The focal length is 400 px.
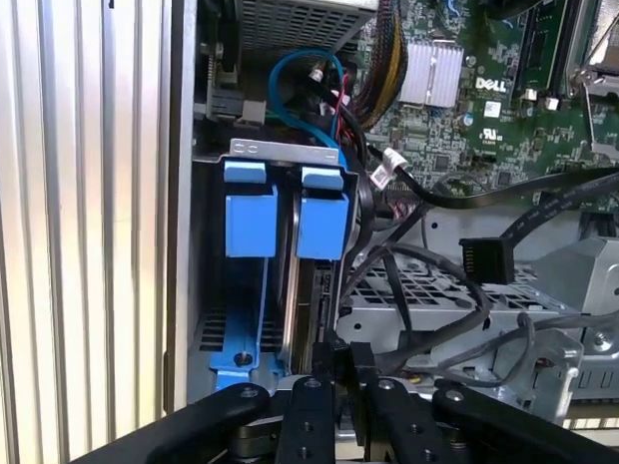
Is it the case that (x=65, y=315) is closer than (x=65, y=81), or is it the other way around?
(x=65, y=81)

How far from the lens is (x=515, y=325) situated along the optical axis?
26.0cm

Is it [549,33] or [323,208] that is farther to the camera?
[549,33]

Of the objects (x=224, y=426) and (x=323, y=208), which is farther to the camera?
(x=323, y=208)

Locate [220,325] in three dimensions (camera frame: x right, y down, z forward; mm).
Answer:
(-58, 61, 254)

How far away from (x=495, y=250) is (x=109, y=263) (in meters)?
0.289

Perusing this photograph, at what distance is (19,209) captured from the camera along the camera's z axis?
289 mm

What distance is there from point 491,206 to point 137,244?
0.979 ft

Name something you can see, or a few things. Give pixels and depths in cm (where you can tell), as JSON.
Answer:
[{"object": "blue data cable", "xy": [274, 89]}, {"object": "black connector", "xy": [483, 258], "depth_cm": 12.2}, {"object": "drive cage", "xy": [279, 147], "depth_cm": 15.7}, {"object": "disk", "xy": [321, 214], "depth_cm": 16.6}]

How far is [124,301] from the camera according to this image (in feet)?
1.048

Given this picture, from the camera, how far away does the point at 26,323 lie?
0.308m

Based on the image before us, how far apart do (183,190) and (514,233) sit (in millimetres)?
121

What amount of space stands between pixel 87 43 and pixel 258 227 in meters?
0.218

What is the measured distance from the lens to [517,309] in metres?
0.267

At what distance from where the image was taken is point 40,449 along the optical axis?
13.06 inches

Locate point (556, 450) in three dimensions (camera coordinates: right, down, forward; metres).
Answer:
(0.051, 0.045, 0.080)

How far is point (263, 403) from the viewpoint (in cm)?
10.5

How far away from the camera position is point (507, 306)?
268mm
